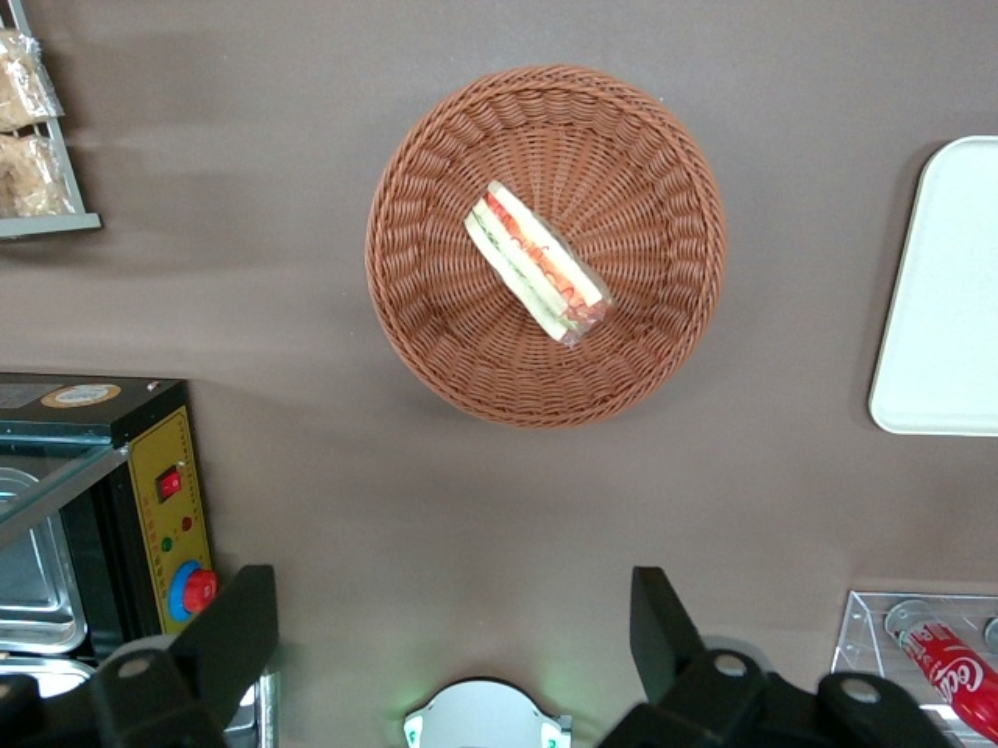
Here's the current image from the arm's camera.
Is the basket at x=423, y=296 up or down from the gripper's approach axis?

up

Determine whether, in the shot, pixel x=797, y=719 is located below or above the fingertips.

Below.

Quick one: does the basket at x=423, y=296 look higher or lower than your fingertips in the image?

Higher.

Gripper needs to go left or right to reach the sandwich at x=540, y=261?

right

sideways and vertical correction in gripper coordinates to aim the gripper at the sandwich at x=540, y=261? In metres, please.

right 0.042; up 0.093

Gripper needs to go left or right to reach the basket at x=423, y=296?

left

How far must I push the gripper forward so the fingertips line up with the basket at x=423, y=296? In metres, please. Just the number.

0.402

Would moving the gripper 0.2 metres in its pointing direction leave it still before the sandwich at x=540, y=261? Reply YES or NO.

YES.

